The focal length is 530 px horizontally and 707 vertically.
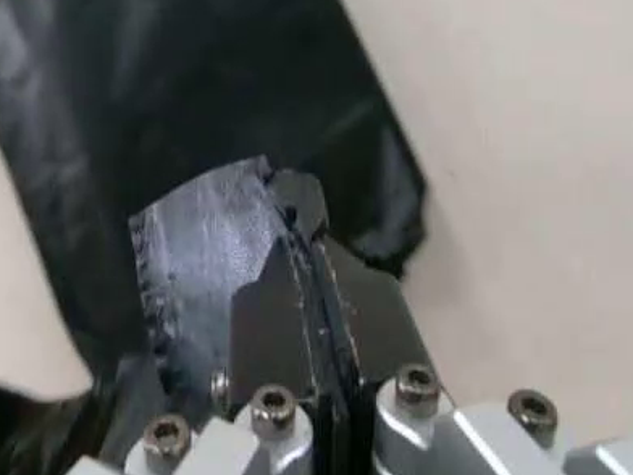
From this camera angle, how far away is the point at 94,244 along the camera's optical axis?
45.3cm

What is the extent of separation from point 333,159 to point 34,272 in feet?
1.06

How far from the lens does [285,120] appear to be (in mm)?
416

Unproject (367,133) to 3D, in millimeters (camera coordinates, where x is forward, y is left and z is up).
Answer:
(425, -38, 61)

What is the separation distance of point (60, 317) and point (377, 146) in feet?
1.15

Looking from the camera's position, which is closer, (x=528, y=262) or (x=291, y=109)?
(x=291, y=109)

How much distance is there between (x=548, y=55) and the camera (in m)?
0.45

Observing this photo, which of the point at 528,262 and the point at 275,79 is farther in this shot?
the point at 528,262

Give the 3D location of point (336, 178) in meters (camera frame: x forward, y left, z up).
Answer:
(0.428, -0.014, 0.035)

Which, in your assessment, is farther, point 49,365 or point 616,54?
point 49,365

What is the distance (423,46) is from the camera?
0.46 m

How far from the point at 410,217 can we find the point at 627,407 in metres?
0.26

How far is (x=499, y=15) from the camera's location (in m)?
0.45

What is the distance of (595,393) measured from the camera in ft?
1.70

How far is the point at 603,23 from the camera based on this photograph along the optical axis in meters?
0.45

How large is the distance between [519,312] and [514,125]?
128 mm

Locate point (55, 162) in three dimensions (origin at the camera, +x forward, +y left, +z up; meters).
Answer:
(0.438, 0.229, 0.050)

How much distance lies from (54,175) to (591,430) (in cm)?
52.5

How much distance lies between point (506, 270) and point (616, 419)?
0.500ft

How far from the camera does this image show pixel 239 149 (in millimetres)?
414

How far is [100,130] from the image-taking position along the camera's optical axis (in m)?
0.43
